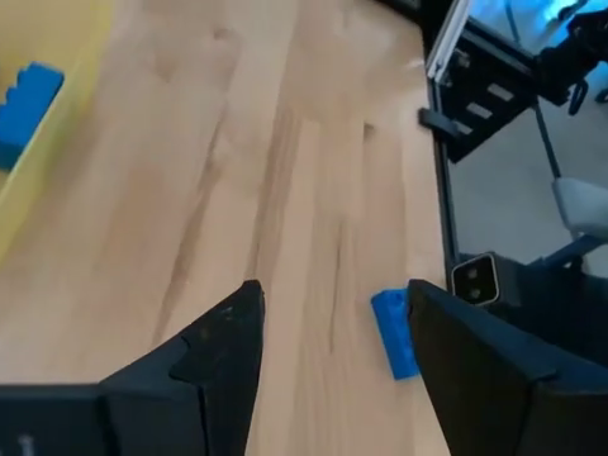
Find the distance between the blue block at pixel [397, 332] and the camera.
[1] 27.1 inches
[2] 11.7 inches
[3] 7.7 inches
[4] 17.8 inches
[2] 11.7 inches
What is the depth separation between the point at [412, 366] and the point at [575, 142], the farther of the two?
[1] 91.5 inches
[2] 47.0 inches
[1] 91.5 inches
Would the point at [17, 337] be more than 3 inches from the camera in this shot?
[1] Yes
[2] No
[1] Yes
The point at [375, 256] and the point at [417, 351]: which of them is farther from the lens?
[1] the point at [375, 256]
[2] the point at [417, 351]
[1] the point at [375, 256]
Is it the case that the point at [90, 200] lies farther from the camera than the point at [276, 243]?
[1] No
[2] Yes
[1] No
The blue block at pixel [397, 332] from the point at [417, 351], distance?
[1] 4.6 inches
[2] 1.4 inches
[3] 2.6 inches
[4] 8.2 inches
[4] 8.2 inches
